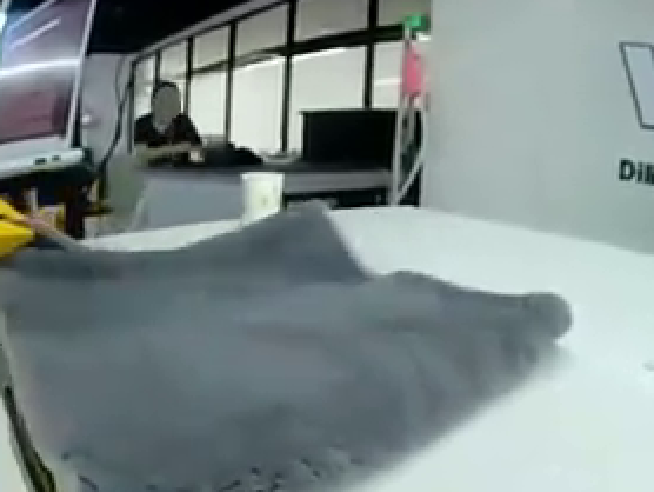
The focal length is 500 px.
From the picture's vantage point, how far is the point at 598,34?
7.154 ft

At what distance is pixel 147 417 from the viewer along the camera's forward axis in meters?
0.189

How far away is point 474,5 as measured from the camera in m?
2.573

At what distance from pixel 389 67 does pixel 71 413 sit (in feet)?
13.093

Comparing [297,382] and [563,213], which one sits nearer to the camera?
[297,382]

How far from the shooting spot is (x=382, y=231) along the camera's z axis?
0.821 meters

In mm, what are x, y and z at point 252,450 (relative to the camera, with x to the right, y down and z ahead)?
(-30, 79, 182)

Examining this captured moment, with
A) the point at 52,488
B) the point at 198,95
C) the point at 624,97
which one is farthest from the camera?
the point at 198,95

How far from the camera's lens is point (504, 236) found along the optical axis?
850mm

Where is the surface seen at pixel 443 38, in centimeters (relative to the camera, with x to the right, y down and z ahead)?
(66.8, -124.4, 272.2)

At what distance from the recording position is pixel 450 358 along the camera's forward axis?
269 millimetres

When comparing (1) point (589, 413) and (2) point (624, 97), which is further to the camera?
(2) point (624, 97)

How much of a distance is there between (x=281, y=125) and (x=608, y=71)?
10.572ft

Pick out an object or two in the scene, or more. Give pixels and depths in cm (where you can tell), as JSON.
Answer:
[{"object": "bare table", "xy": [629, 431], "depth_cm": 21.9}, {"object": "person", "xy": [163, 116]}, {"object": "towel", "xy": [252, 349], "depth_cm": 26.6}]

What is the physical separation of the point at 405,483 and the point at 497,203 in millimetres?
2696

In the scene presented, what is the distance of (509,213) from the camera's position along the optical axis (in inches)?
104.66

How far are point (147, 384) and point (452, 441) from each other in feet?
0.484

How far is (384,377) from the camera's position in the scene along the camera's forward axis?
24.2 cm
